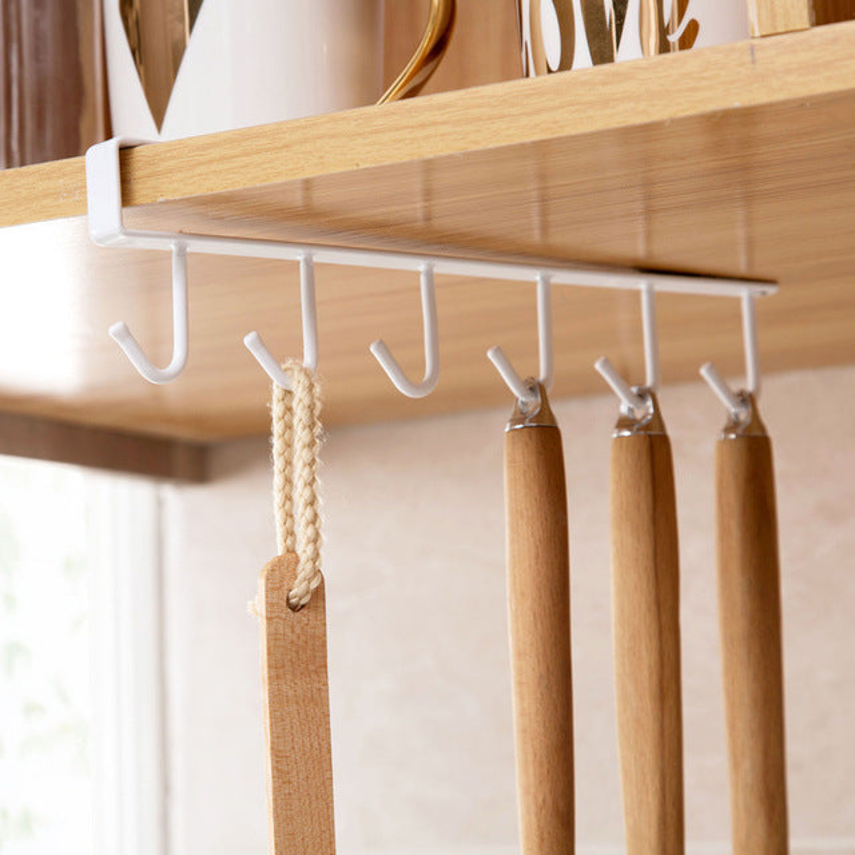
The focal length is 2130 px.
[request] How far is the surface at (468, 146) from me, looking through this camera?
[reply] Its depth is about 0.603 meters.
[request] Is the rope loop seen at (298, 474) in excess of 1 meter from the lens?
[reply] no
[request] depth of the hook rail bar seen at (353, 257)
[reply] I'd estimate 0.706 meters.
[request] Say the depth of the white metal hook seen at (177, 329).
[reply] 0.678 meters or so.
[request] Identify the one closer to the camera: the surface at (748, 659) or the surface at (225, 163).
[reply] That's the surface at (225, 163).
